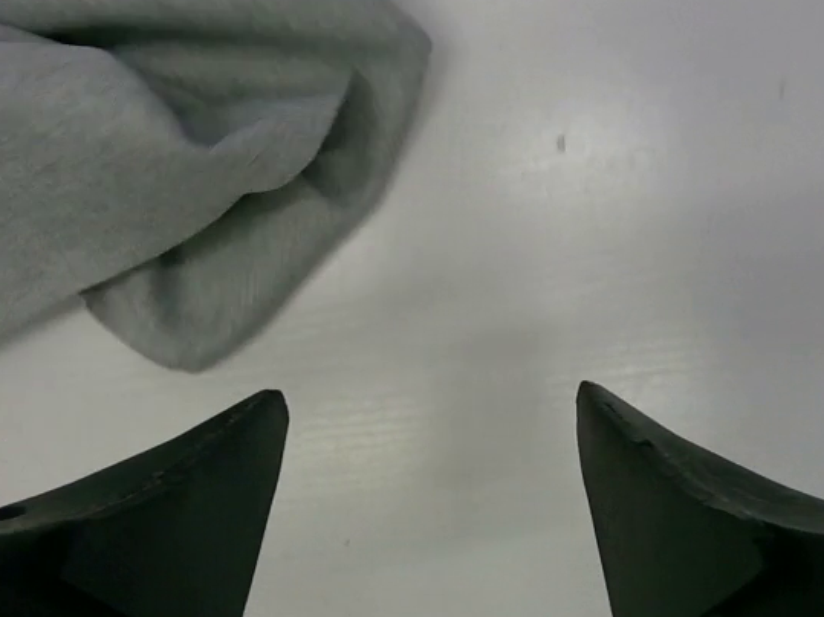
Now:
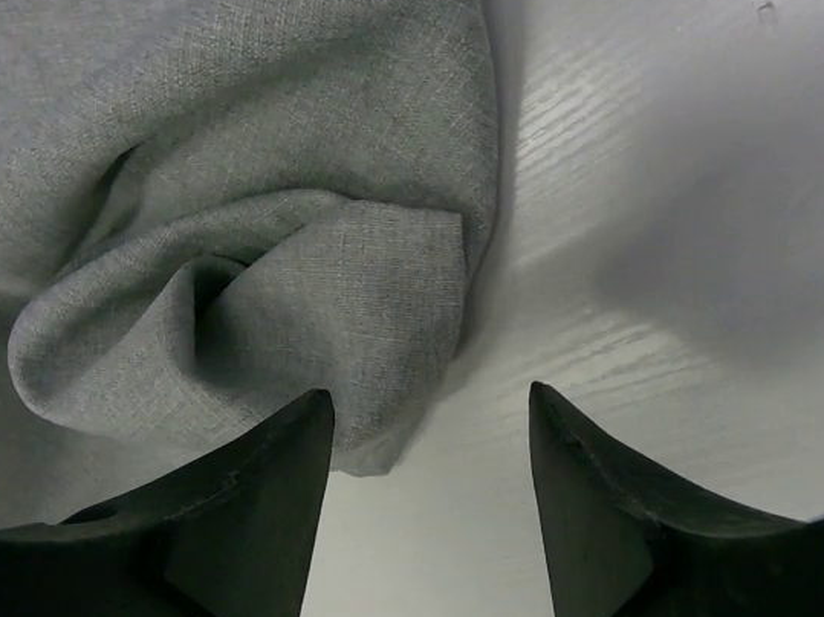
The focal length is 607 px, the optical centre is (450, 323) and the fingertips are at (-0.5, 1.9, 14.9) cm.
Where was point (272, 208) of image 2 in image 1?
[201, 112]
